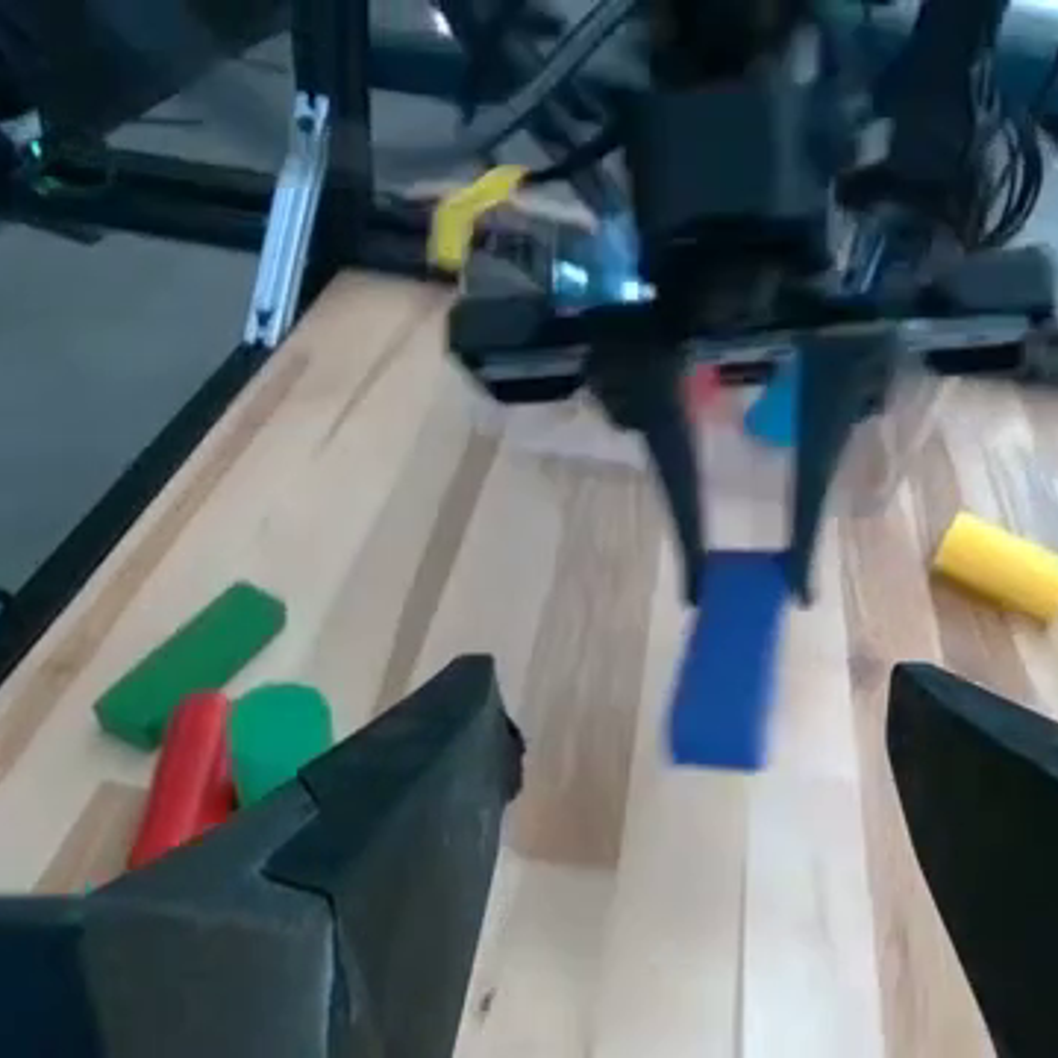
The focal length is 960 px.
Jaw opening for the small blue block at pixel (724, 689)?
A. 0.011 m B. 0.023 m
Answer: B
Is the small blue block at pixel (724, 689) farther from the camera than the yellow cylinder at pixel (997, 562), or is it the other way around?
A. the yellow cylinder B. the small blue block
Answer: A
